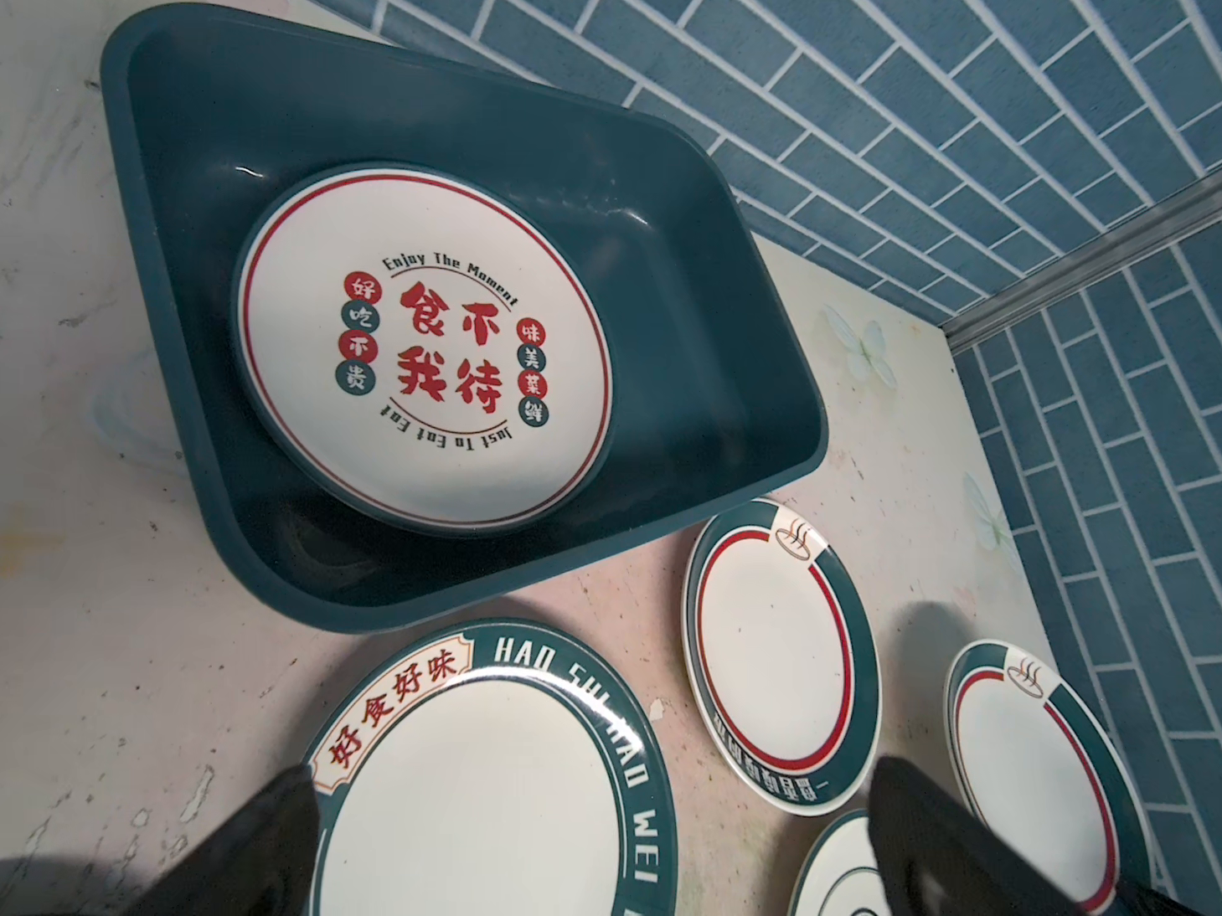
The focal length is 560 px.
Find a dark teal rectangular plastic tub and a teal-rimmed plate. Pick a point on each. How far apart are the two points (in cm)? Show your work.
Dark teal rectangular plastic tub: at (247, 101), depth ≈ 25.8 cm
Teal-rimmed plate: at (487, 760), depth ≈ 25.8 cm
Gap across the image ≈ 30.3 cm
Depth gap = 25.8 - 25.8 = 0.0 cm
Straight-line distance = sqrt(gap across the image^2 + depth gap^2) = sqrt(30.3^2 + 0.0^2) = 30.3 cm
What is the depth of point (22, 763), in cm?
18.2
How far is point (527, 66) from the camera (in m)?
0.430
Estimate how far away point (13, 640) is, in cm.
19.1
